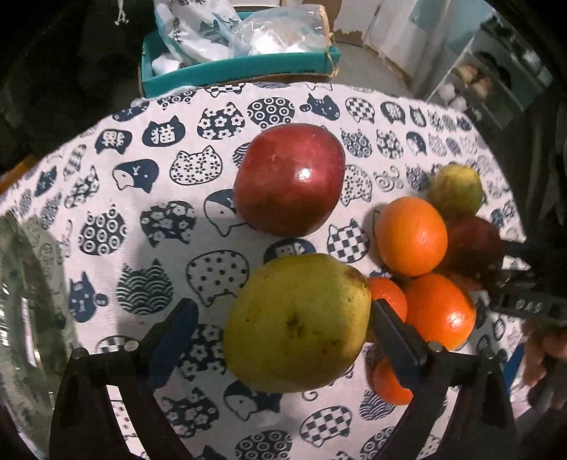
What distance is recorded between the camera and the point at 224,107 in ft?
0.54

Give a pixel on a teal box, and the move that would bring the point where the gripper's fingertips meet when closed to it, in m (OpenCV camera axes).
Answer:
[241,67], offset (-0.062, -0.295, 0.119)

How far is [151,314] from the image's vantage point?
0.366 ft

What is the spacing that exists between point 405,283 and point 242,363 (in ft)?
0.42

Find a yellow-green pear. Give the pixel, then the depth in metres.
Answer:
[297, 322], 0.081 metres

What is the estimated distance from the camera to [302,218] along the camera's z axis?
0.368ft

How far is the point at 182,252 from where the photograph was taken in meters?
0.13

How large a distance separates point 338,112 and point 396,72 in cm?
154.6

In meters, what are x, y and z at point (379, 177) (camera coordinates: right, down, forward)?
(0.094, -0.059, 0.189)

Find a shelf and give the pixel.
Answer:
(494, 75)

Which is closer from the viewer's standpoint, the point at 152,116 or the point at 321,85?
the point at 152,116

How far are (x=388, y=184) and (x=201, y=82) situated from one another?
294mm

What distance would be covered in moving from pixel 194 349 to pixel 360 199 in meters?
0.17

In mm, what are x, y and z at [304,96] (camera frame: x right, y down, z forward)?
(21, -137, 177)

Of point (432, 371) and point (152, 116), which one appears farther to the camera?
point (152, 116)

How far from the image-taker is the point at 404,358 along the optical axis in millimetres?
67

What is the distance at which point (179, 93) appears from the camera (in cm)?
15.7

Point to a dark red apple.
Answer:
(475, 244)

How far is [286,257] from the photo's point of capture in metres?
0.11

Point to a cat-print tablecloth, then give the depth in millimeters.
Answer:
(106, 198), 115 millimeters

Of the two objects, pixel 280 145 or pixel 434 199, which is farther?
pixel 434 199

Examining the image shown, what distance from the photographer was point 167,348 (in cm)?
7.4
